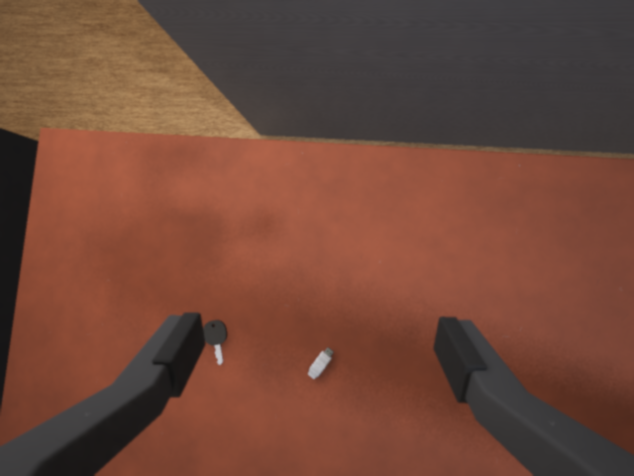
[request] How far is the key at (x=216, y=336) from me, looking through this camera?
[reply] I'd estimate 0.352 meters.
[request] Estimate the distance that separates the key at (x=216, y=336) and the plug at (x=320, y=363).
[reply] It's about 0.118 meters.
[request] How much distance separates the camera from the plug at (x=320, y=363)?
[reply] The depth is 0.329 meters.
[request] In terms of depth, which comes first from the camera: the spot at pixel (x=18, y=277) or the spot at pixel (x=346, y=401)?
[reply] The spot at pixel (x=346, y=401) is nearer.
